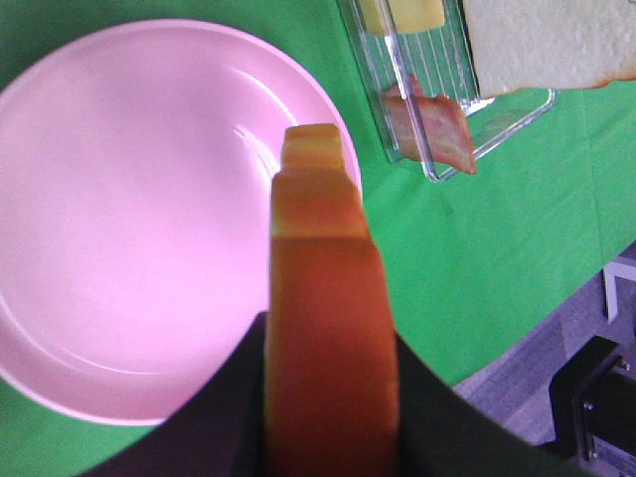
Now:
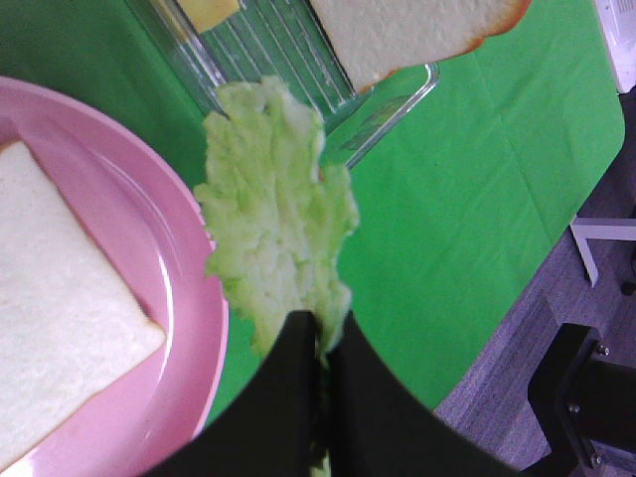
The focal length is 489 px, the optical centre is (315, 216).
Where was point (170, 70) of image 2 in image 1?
[353, 52]
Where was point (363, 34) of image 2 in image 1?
[506, 52]
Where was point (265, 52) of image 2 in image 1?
[422, 50]
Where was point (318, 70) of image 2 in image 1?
[456, 73]
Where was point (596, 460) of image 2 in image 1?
[593, 455]
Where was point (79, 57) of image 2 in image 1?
[296, 30]
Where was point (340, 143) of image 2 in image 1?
hidden
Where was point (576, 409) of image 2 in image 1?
[590, 407]
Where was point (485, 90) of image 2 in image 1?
[582, 118]
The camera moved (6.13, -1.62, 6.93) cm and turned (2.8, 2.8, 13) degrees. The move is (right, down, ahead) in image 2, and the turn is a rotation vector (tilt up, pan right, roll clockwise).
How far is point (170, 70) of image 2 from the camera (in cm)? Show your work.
Match in image 1: (353, 52)
Lens distortion: small
With the camera's turn undone = (353, 52) rotated by (-2.8, -2.8, -13) degrees = (294, 77)
Parallax in x = 294 - 170 = 124 px
Pixels from centre = 294 - 315 = -21 px
Depth = (focal length · move right - pixels from centre · move ahead) / parallax = (489 · 6.13 - (-21) · 6.93) / 124 = (2997.57 - (-145.53)) / 124 = 3143.1 / 124 = 25.3 cm
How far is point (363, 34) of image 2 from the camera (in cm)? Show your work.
Match in image 1: (506, 52)
Lens distortion: small
With the camera's turn undone = (506, 52) rotated by (-2.8, -2.8, -13) degrees = (439, 46)
Parallax in x = 439 - 363 = 76 px
Pixels from centre = 439 - 315 = 124 px
Depth = (focal length · move right - pixels from centre · move ahead) / parallax = (489 · 6.13 - 124 · 6.93) / 76 = (2997.57 - 859.32) / 76 = 2138.25 / 76 = 28.1 cm
